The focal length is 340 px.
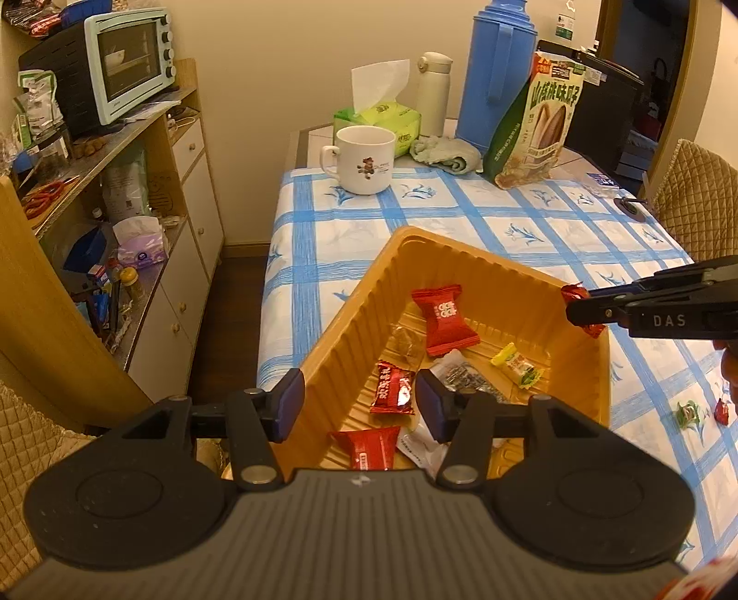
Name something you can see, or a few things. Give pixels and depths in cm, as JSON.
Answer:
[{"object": "small red candy", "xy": [392, 388], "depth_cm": 25.6}, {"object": "oven", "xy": [129, 60], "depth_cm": 60.2}, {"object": "red foil candy", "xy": [574, 293], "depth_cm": 21.2}, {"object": "white mug", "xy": [365, 159], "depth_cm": 43.0}, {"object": "white packet", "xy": [418, 450], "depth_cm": 22.0}, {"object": "orange plastic tray", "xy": [461, 245], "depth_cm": 30.4}]

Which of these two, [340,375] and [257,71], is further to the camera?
[257,71]

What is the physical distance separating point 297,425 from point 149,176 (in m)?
0.958

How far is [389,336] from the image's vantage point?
305mm

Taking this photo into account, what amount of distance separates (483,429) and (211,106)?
4.218 ft

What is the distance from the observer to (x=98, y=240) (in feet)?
2.334

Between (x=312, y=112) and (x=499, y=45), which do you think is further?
(x=312, y=112)

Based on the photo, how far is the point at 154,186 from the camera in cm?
85.7

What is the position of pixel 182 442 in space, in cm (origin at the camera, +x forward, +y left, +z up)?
(6.6, 4.1, -3.5)

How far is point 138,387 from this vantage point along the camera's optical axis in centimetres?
62.3

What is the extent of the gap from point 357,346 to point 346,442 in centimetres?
7.1

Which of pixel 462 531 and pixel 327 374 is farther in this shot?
pixel 327 374

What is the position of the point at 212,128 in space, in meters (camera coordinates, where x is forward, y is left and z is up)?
(1.066, 0.536, 0.594)

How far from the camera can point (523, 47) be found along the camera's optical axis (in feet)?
1.429

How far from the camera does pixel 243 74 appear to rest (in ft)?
3.096

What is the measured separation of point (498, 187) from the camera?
531 mm

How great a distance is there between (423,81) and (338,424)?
2.158 ft

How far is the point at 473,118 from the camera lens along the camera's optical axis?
1.921ft
